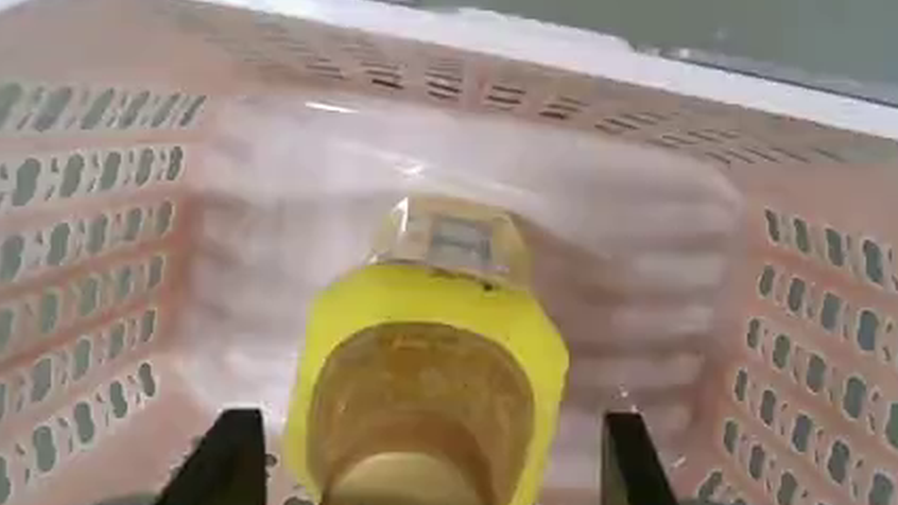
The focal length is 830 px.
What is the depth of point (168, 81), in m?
0.28
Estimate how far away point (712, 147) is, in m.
0.30
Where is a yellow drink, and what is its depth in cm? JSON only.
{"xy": [423, 408], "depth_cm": 14.9}
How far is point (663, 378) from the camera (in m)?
0.36
